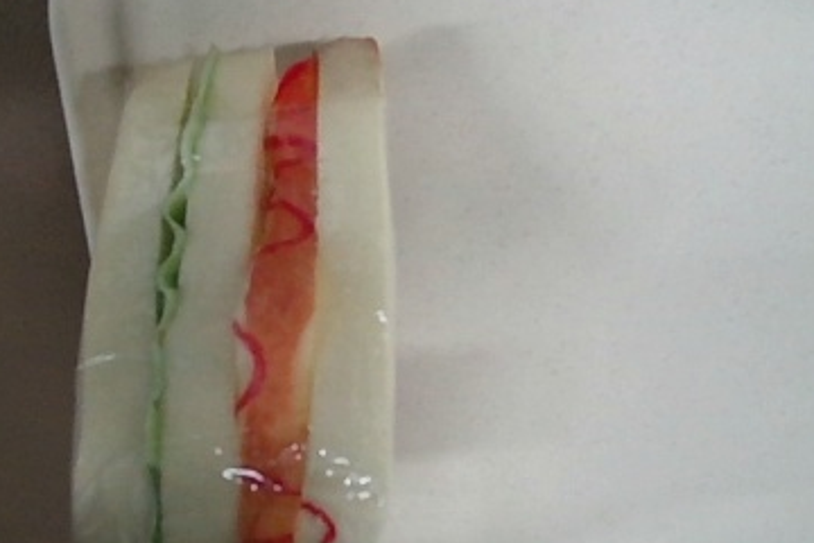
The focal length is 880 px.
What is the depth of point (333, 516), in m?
0.113
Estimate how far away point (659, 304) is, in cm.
20.6
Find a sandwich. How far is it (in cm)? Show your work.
Location: (231, 360)
Endpoints: (78, 402), (392, 402)
Apparent size = 392 - 78 = 314 px
Physical size ≈ 4.3 cm
Distance = focal length × physical size / apparent size = 880 × 4.3 / 314 = 12.1 cm
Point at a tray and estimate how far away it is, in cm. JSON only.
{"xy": [715, 250], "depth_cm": 20.1}
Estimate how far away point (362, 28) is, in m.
0.181
